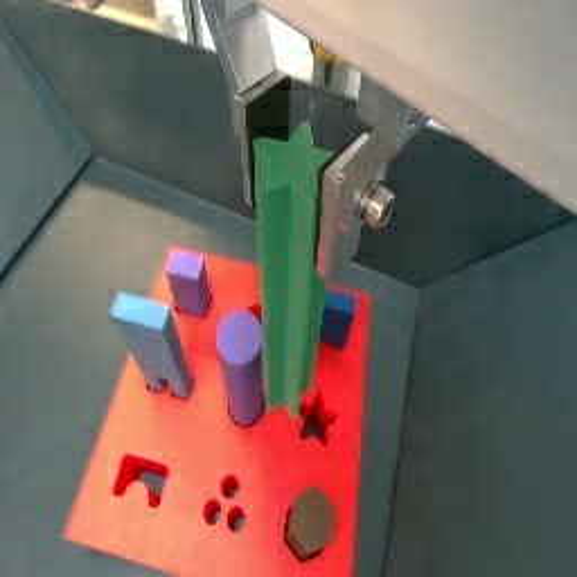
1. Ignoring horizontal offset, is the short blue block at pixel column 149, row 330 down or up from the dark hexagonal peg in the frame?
up
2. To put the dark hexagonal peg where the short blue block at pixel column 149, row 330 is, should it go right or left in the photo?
left
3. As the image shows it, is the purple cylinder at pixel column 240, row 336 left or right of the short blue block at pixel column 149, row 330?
right
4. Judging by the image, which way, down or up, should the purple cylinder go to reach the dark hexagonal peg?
down
